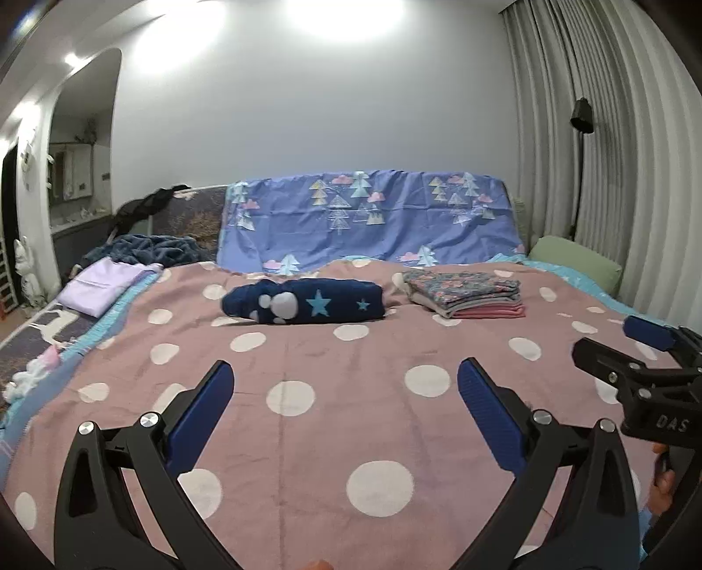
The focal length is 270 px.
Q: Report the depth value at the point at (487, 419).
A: About 8 cm
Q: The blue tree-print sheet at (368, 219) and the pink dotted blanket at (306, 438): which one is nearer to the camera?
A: The pink dotted blanket
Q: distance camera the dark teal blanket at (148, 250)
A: About 94 cm
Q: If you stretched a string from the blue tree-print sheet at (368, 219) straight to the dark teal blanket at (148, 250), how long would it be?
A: About 101 cm
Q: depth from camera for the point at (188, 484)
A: About 20 cm
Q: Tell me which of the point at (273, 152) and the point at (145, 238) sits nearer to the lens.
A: The point at (145, 238)
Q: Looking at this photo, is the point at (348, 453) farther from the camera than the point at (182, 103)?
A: No
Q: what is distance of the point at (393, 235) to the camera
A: About 121 cm
